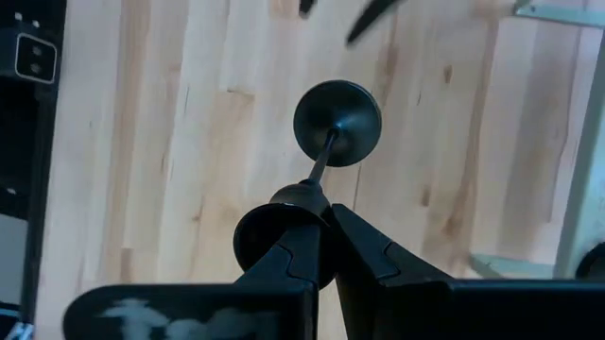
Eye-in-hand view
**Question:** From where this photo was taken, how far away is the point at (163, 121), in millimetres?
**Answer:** approximately 359 millimeters

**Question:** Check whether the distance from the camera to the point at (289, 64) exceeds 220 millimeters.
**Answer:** yes

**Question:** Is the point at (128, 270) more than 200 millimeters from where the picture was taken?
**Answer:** yes

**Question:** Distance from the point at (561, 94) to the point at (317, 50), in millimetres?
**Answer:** approximately 288 millimeters

